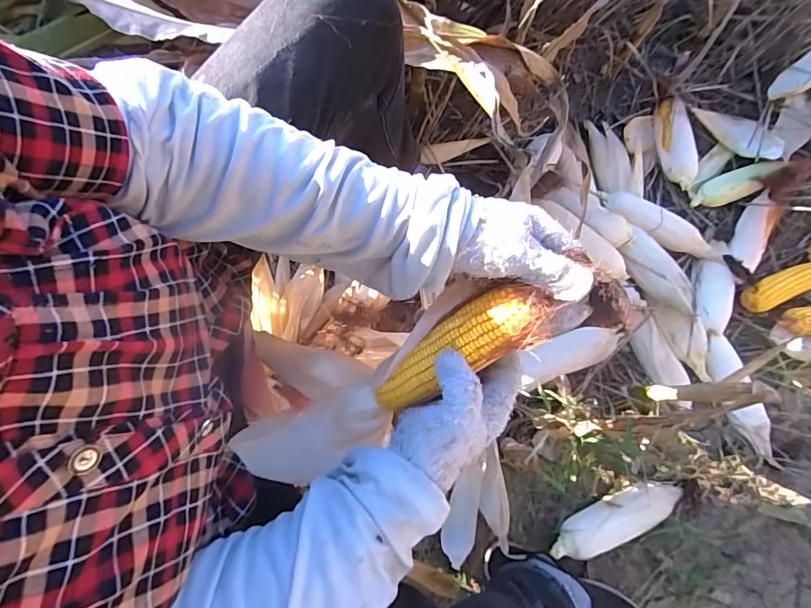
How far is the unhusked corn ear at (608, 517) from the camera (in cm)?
68.6
